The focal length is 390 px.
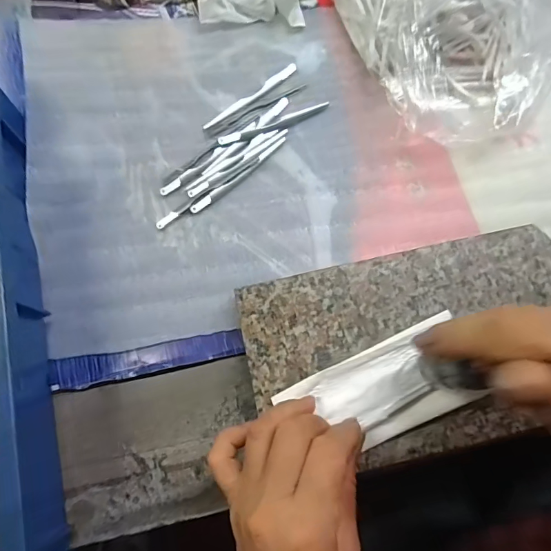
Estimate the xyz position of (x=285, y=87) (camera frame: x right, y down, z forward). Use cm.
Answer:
(0.9, -17.3, 36.1)

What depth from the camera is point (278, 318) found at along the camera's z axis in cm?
27.6

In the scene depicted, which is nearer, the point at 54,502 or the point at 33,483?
the point at 33,483

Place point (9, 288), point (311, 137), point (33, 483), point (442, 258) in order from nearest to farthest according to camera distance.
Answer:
point (33, 483) → point (9, 288) → point (442, 258) → point (311, 137)

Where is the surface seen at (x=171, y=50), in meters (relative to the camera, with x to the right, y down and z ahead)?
(-0.100, -0.214, 0.369)

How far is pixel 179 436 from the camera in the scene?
0.930 ft

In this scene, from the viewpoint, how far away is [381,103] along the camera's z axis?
35.8 centimetres

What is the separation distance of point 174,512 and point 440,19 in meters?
0.453

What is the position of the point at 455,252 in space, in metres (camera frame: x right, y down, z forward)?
(0.130, -0.017, 0.289)

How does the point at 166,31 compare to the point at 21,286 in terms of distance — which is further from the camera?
the point at 166,31

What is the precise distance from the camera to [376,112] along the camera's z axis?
14.08 inches

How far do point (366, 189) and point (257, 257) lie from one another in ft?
0.359

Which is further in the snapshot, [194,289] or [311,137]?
[311,137]

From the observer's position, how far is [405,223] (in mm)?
328

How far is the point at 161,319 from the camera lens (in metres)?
0.306

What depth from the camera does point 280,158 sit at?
342mm

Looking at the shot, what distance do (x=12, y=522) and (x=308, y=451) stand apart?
0.158 meters

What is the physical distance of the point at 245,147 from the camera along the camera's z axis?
1.117 ft

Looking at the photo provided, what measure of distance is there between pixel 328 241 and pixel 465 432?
0.163m

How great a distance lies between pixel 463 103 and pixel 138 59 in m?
0.301

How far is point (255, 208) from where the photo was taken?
330 millimetres

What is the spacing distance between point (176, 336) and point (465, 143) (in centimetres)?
29.5

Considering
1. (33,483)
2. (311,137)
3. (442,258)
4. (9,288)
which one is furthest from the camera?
(311,137)
